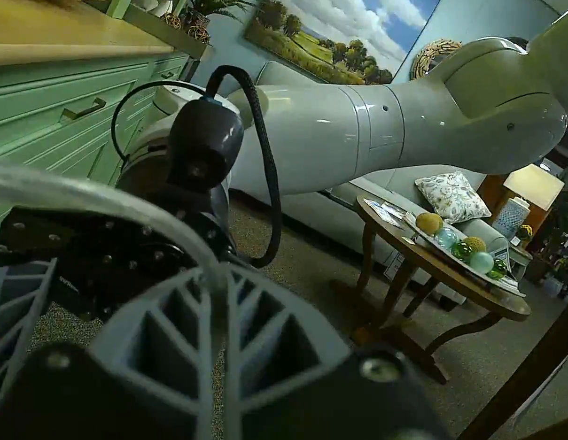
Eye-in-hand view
distance from camera to pixel (150, 434) (cm)? Answer: Approximately 7 centimeters.
Give me the depth of pixel (407, 72). In cm, please. Answer: The depth is 367 centimeters.
Tell me if pixel (397, 23) is farther away than pixel (81, 126). Answer: Yes
How far away from the viewer does pixel (520, 389) sit (cm)? Answer: Looks like 103 centimeters.
For this image, determine the depth of pixel (81, 424). In cm, please. Answer: 7 centimeters or so.
Guess how far pixel (133, 315) is from the lens. In cm, please. Answer: It's about 9 centimeters away.
